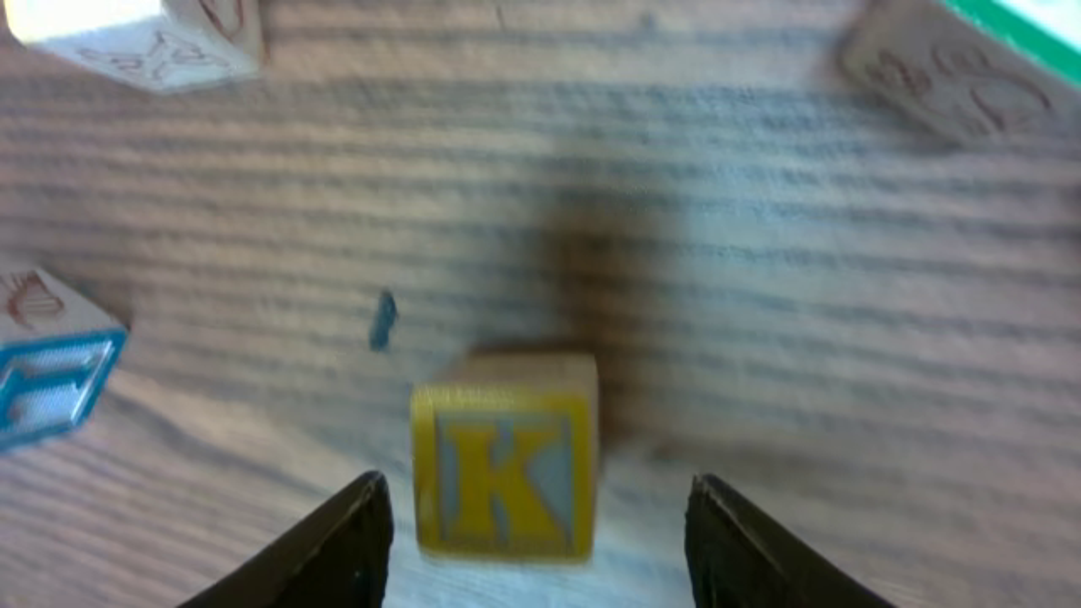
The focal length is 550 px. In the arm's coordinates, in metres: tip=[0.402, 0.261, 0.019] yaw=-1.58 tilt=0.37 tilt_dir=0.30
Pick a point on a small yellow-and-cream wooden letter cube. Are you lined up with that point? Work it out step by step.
Small yellow-and-cream wooden letter cube: at (504, 414)
Where the gripper would land: (534, 502)
Error right in the picture: about -0.004 m
Error up in the picture: about 0.017 m
Picture right, in the arm's axes = (cos(yaw), sin(yaw)) = (cos(-1.58), sin(-1.58)) = (-0.009, -1.000)
Picture up, in the arm's axes = (-sin(yaw), cos(yaw)) = (1.000, -0.009)
Move = error right * picture right + error up * picture up = -0.004 * (-0.009, -1.000) + 0.017 * (1.000, -0.009) = (0.017, 0.004) m
New position = tip + move = (0.402, 0.261) + (0.017, 0.004) = (0.419, 0.265) m
Length of the move = sqrt(0.017^2 + 0.004^2) = 0.017 m
Lined up (within 0.02 m)? 0.017 < 0.02, so yes
